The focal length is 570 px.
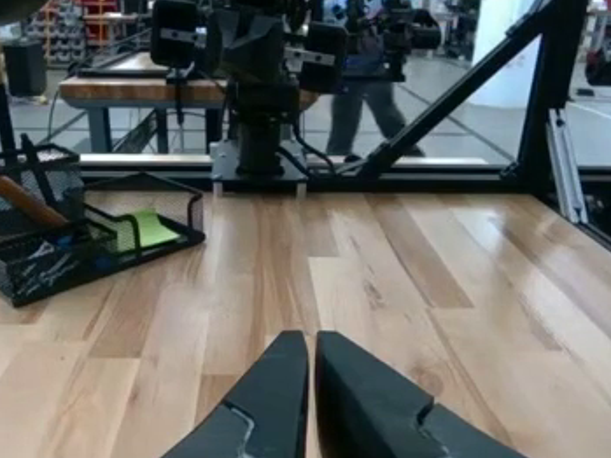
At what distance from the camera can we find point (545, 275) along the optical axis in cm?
55.5

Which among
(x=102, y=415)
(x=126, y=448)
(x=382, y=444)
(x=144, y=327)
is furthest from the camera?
(x=144, y=327)

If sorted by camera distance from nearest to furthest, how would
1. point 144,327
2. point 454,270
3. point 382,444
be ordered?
point 382,444 → point 144,327 → point 454,270

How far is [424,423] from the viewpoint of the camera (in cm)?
6.9

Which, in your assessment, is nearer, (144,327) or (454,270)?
(144,327)

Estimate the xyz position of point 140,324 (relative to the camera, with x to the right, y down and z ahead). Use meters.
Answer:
(-0.131, 0.076, 0.439)

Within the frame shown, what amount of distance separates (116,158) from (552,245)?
587mm

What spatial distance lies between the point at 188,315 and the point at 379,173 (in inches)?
15.75

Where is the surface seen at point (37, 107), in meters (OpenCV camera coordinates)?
(-2.471, -1.121, 5.122)

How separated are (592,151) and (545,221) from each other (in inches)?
135.88

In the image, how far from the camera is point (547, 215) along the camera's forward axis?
71.3cm

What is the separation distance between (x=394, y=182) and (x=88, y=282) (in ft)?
1.412

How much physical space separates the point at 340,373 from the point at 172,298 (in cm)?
41.6

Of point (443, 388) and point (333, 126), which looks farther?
point (333, 126)

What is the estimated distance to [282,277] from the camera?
0.528 metres

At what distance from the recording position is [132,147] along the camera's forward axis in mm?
2029

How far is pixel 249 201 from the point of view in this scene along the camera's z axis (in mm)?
725

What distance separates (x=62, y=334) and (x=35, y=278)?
0.248 feet

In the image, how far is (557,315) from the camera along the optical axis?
482 mm

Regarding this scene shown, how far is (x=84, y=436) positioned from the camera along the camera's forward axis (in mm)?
319

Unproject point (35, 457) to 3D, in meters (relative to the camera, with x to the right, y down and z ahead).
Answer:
(-0.152, 0.129, 0.302)

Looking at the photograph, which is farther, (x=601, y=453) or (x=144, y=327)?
(x=144, y=327)

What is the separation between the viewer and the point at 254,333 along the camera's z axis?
43.4 cm
